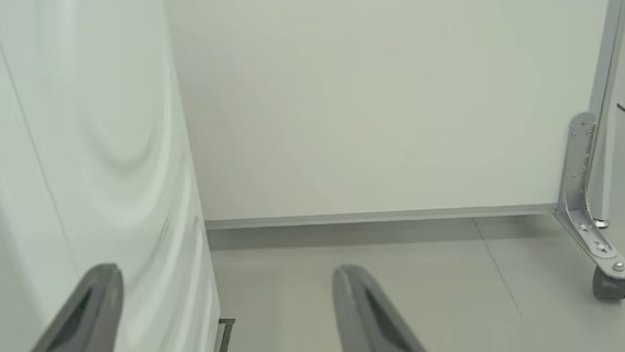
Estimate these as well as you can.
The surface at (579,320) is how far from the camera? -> Around 33.4 in.
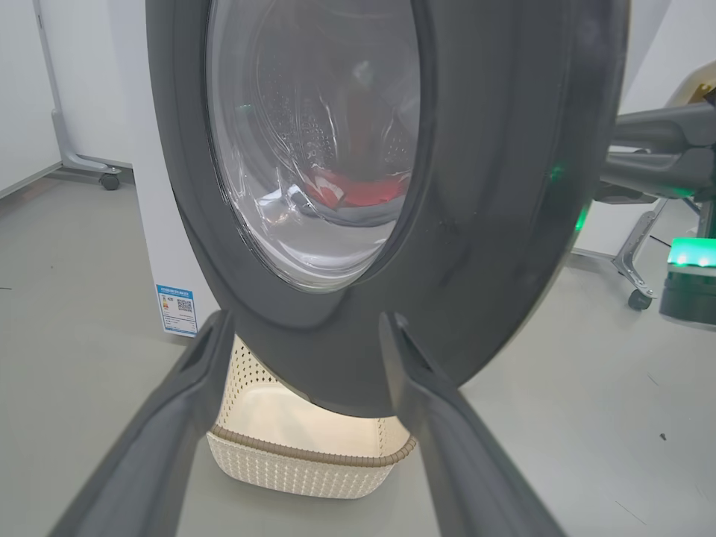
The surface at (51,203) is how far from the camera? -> Around 40.1 in.
